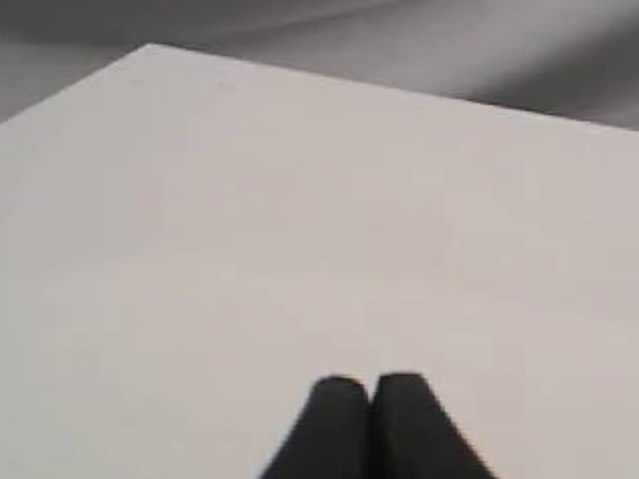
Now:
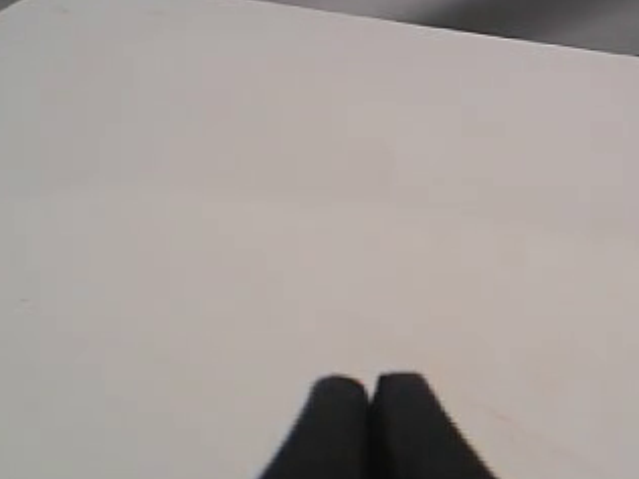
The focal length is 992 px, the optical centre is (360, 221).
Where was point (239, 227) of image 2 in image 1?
[300, 303]
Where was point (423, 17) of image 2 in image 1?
[479, 92]
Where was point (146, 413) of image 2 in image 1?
out of view
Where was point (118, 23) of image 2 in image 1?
[187, 96]
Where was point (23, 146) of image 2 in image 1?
[96, 216]
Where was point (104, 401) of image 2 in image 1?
[169, 473]
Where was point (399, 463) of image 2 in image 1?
on the gripper
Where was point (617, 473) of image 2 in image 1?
out of view
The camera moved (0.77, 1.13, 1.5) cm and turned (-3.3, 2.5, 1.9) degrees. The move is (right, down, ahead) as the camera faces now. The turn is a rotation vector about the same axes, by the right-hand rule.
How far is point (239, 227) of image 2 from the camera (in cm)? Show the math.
Match in image 1: (300, 303)
Lens distortion: small
With the camera's turn undone = (300, 303) rotated by (3.3, -2.5, -1.9) degrees = (258, 249)
Disparity in y = 249 - 227 = 22 px
Pixels from centre = 249 - 221 = 28 px
Depth = (focal length · move down - pixels from centre · move ahead) / disparity = (992 · 1.13 - 28 · 1.5) / 22 = (1120.96 - 42) / 22 = 1078.96 / 22 = 49.0 cm
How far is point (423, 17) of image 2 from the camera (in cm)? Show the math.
Match in image 1: (479, 92)
Lens distortion: small
With the camera's turn undone = (479, 92) rotated by (3.3, -2.5, -1.9) degrees = (431, 31)
Disparity in y = 31 - 17 = 14 px
Pixels from centre = 31 - 221 = -190 px
Depth = (focal length · move down - pixels from centre · move ahead) / disparity = (992 · 1.13 - (-190) · 1.5) / 14 = (1120.96 - (-285)) / 14 = 1405.96 / 14 = 100.4 cm
